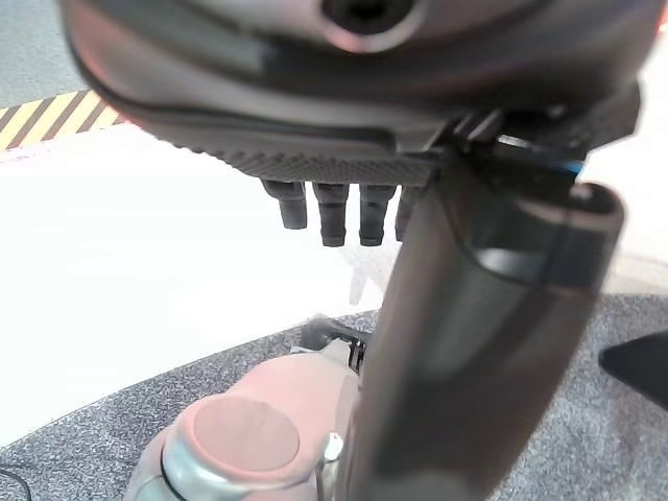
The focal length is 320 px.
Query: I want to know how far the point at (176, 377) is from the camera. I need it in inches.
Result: 18.7
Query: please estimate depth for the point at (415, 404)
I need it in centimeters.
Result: 6.6
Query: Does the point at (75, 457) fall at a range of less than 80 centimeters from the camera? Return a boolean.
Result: true
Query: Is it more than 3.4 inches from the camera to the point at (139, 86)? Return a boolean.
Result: false
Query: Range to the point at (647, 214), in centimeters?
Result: 54.7
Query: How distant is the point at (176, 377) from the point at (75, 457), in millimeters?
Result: 176
